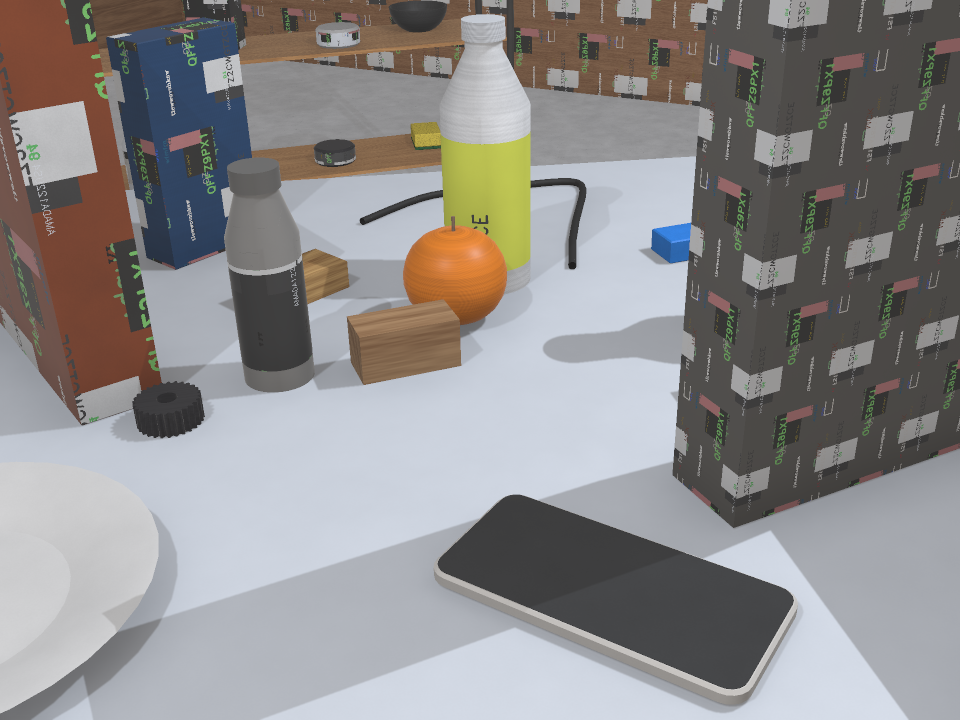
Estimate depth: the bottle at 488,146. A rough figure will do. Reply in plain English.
It's roughly 74 cm from the lens.
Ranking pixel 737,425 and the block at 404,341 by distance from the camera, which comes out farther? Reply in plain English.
It's the block at 404,341.
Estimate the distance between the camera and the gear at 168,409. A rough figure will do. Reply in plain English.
I'd estimate 63 cm.
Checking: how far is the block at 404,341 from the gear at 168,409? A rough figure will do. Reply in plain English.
Estimated: 15 cm.
